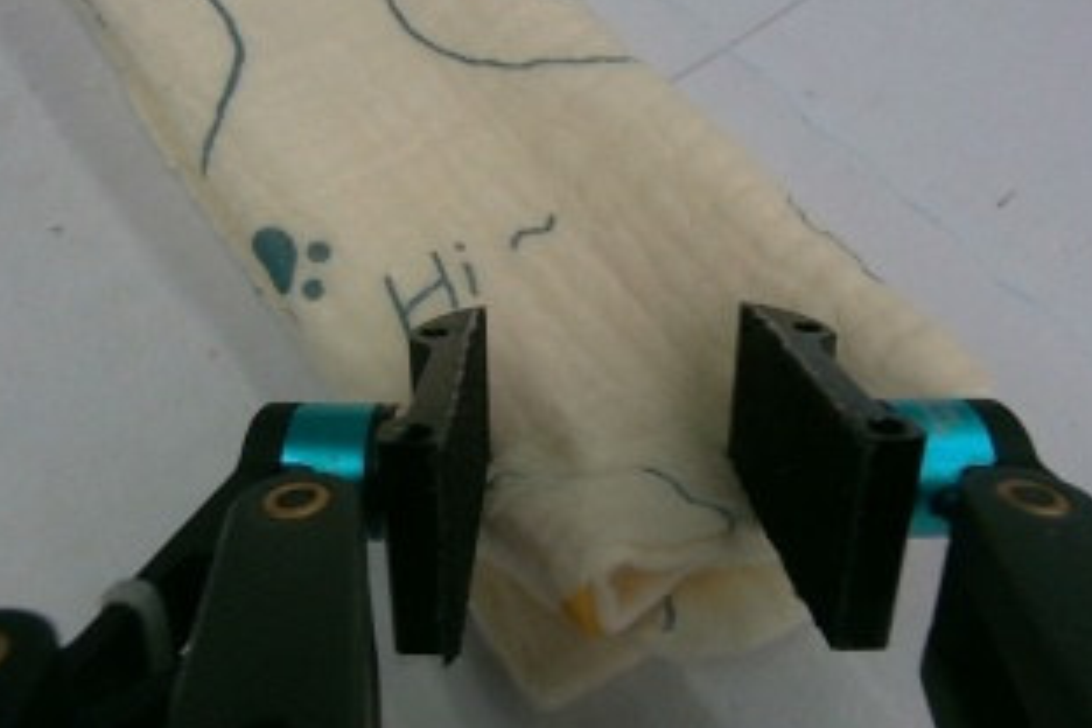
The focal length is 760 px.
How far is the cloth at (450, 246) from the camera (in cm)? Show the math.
Real size ≈ 6.8 cm
Edges: (304, 344), (677, 96)
Apparent size = sqrt((677 - 304)^2 + (344 - 96)^2) = 448 px
Depth = focal length * real size / apparent size = 760 * 6.8 / 448 = 11.5 cm
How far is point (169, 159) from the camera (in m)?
0.14
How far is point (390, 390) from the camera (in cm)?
10.1
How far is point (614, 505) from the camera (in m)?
0.09
